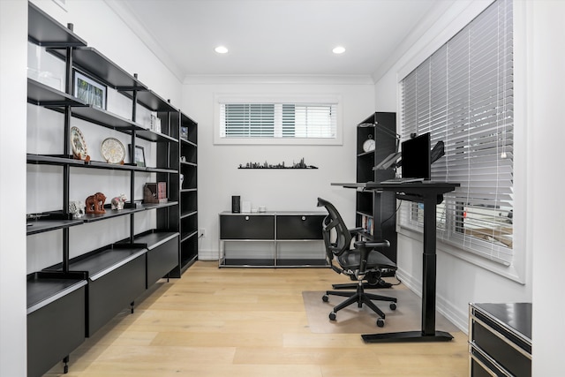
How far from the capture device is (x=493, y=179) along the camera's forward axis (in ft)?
7.04

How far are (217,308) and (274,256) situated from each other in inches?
72.0

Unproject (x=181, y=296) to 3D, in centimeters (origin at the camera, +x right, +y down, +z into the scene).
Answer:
(-104, 111, 320)

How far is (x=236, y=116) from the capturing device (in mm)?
4762

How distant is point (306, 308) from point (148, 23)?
3.21 meters

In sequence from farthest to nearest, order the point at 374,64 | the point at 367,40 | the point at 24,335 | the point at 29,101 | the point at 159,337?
the point at 374,64 → the point at 367,40 → the point at 159,337 → the point at 29,101 → the point at 24,335

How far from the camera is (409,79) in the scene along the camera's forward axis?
139 inches

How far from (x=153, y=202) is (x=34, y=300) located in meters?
1.89

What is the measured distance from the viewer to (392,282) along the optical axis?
3717 millimetres

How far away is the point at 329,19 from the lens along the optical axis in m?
3.05

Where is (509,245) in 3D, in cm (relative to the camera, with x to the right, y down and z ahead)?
(146, 37, 200)

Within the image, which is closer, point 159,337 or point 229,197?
point 159,337

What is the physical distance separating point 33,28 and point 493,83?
287 cm

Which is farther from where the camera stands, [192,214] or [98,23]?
[192,214]

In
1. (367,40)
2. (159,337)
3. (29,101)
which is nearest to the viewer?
(29,101)

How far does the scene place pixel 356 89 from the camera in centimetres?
468

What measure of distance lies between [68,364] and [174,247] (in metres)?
1.63

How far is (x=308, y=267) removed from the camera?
14.2ft

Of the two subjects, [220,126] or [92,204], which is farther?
[220,126]

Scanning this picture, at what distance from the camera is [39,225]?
5.49 ft

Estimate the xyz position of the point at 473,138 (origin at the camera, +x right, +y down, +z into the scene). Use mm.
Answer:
(1455, -383, 2363)

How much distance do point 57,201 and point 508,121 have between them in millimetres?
3039

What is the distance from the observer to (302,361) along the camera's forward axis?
79.6 inches
